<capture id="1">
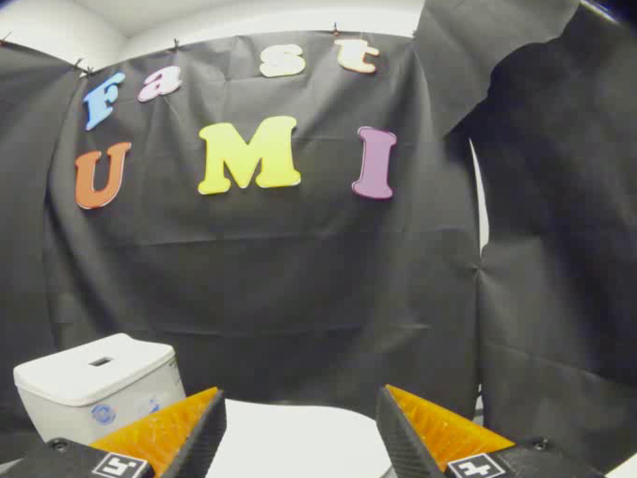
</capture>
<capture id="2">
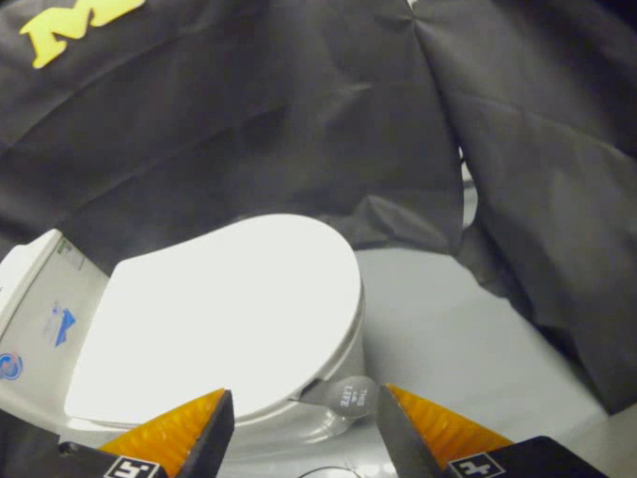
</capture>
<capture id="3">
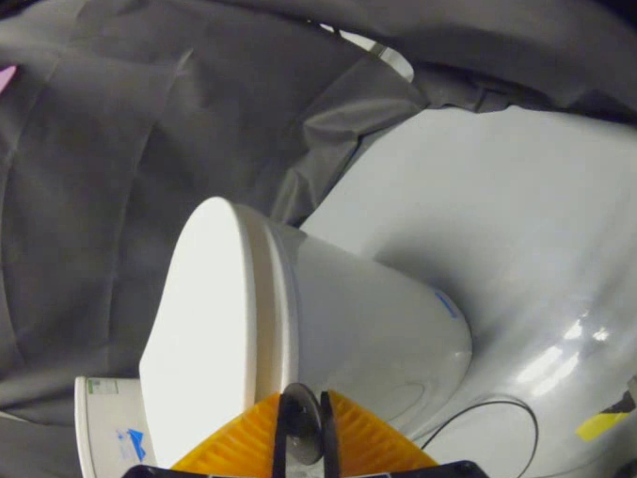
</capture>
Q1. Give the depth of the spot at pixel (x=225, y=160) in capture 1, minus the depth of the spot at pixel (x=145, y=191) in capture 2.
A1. 198 mm

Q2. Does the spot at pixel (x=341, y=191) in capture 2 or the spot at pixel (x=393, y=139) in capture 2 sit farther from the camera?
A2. the spot at pixel (x=341, y=191) in capture 2

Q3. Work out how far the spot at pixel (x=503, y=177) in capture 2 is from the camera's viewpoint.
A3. approx. 611 mm

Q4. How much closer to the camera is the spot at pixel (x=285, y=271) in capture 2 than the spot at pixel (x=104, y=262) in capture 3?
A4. 390 mm

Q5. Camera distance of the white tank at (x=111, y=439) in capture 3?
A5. approx. 305 mm

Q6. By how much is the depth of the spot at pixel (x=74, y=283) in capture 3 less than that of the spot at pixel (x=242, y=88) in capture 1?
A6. 392 mm

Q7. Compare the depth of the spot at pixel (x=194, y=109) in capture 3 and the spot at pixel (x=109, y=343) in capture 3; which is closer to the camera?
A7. the spot at pixel (x=194, y=109) in capture 3

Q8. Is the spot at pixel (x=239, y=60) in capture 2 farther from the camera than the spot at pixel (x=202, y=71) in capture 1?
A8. no

